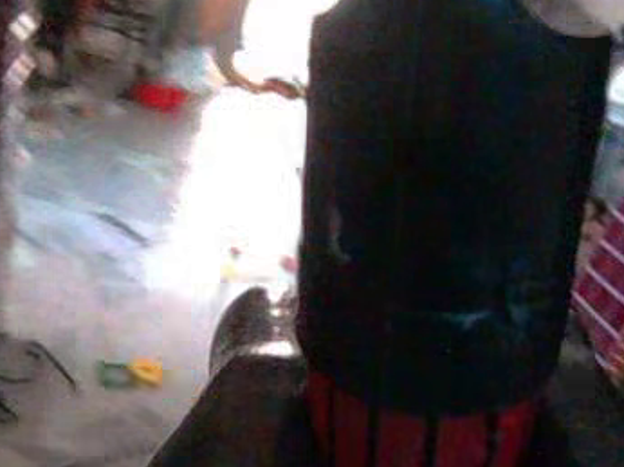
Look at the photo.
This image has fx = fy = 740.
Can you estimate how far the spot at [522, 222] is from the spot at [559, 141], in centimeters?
Roughly 0.7 cm in a straight line.

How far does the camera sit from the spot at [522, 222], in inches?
2.2 in or so.

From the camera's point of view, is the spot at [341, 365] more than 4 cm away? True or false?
true

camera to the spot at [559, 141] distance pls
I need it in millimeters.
The camera is 55 mm from the spot at [559, 141].

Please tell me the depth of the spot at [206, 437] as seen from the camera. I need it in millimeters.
Around 65 mm.

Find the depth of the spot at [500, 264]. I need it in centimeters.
Around 5.6 cm.

